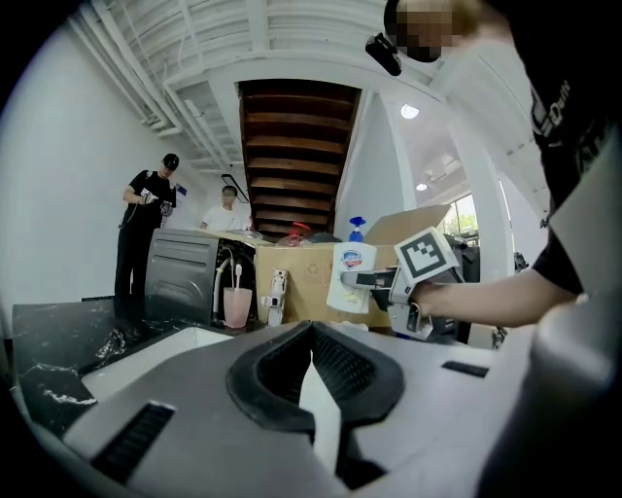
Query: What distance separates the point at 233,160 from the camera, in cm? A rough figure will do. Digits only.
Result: 234
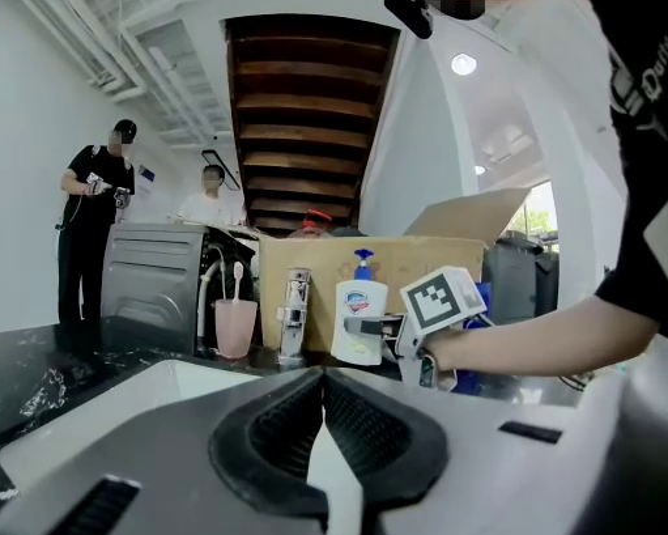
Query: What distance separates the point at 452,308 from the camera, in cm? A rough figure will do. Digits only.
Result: 21
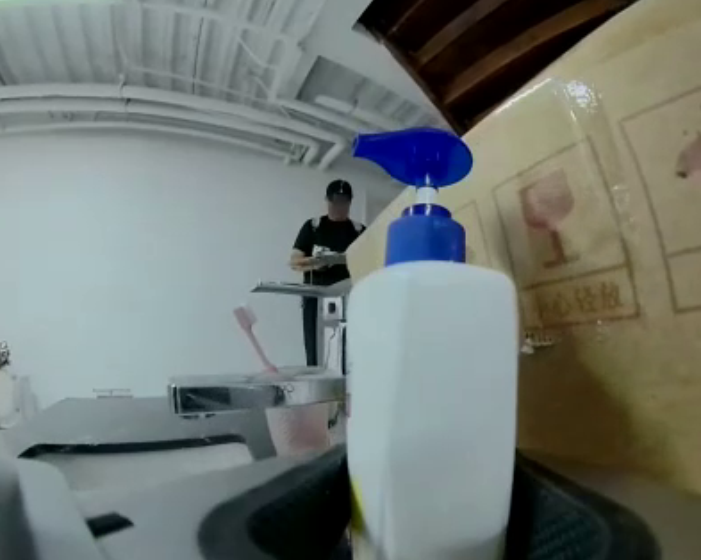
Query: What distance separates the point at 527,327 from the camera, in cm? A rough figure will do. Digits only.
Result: 10
